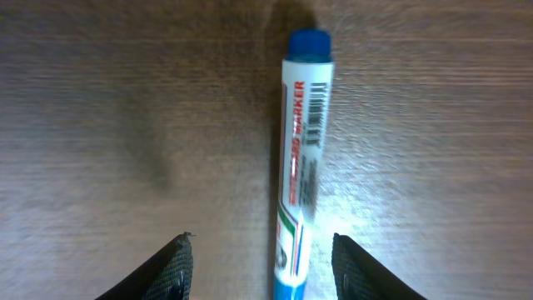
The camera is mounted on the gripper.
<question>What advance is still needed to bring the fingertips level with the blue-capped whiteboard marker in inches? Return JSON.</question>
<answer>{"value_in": 0.5}</answer>
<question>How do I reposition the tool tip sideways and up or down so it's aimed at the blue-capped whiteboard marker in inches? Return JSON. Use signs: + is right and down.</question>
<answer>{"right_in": 0.5, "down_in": -2.4}</answer>
